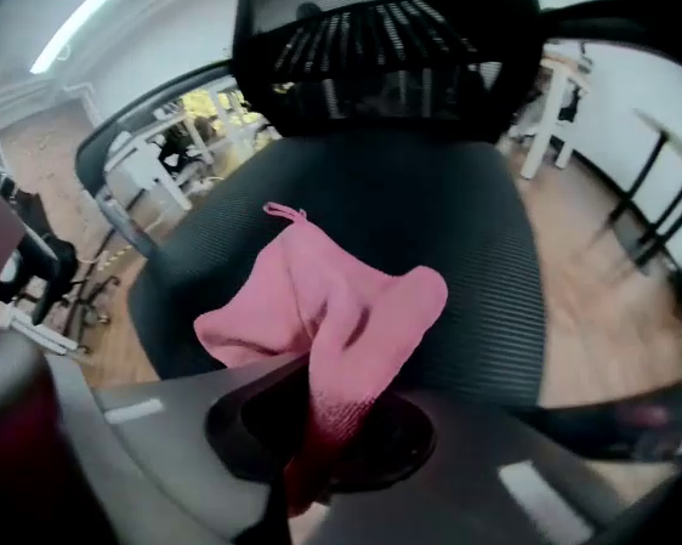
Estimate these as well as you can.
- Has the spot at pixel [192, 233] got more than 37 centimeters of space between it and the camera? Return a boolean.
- false
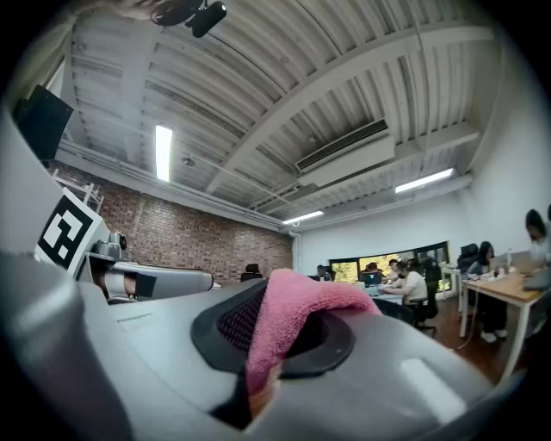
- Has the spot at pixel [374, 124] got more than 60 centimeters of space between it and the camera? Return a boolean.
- true
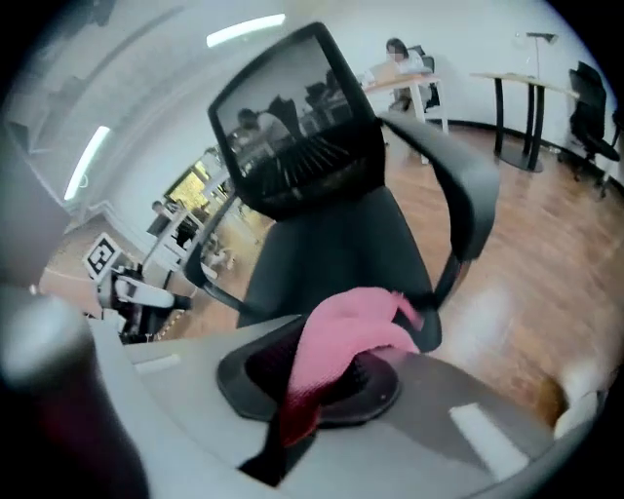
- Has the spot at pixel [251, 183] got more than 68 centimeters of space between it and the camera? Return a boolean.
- false
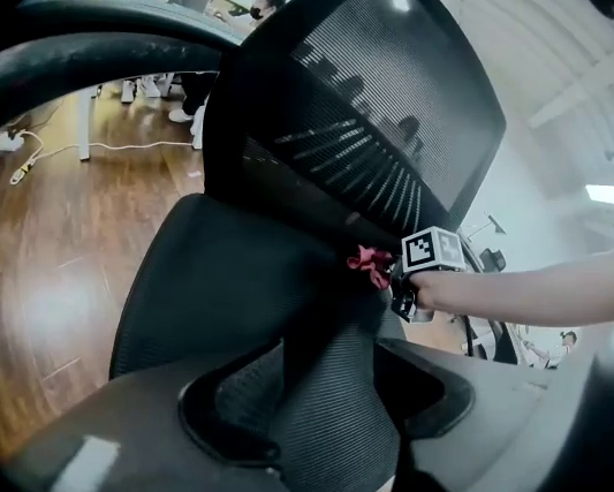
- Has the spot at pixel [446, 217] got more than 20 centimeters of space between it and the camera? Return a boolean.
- true
